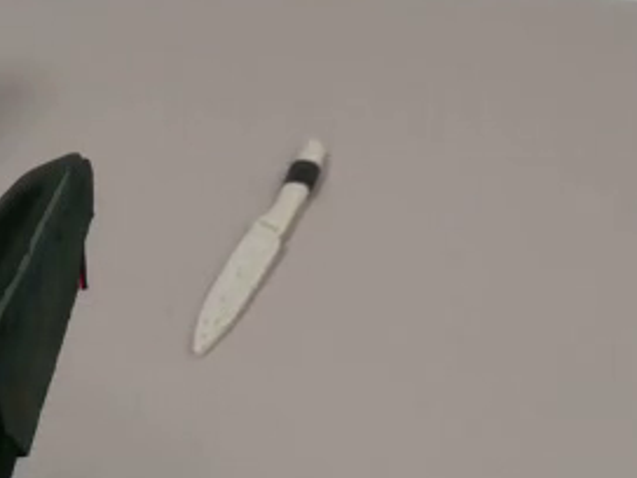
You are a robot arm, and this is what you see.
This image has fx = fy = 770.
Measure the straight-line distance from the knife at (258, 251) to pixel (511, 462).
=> around 0.217 meters
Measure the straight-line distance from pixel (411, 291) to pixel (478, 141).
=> around 0.171 meters
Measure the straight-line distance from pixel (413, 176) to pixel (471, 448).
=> around 0.228 meters
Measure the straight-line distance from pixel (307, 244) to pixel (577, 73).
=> around 0.328 meters
